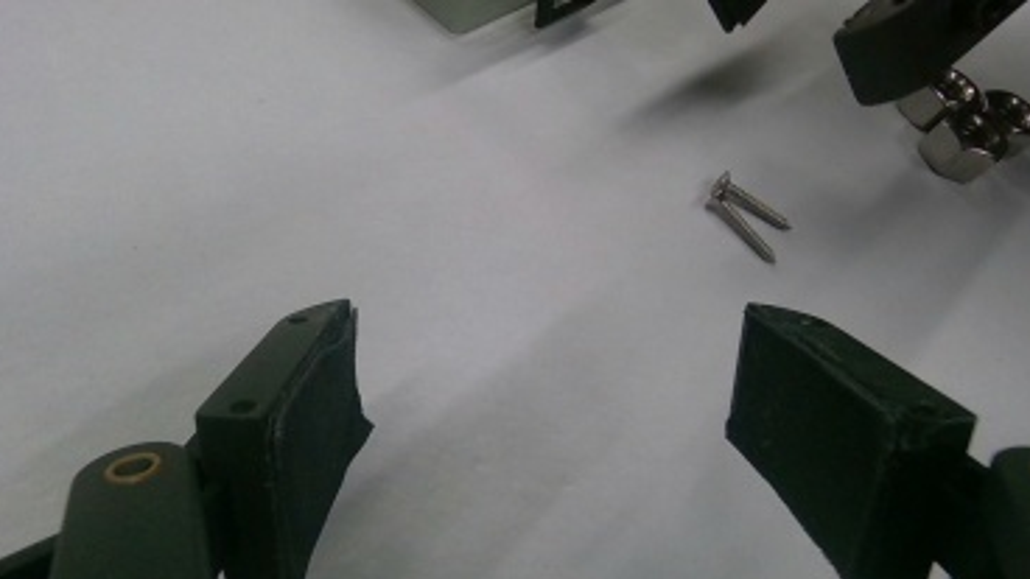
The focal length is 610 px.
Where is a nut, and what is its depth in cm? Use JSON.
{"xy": [964, 146], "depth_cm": 18.9}
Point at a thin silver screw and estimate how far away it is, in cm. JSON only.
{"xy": [726, 191], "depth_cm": 17.0}
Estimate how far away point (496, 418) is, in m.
0.128
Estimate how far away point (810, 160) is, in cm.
18.8
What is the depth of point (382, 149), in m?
0.156
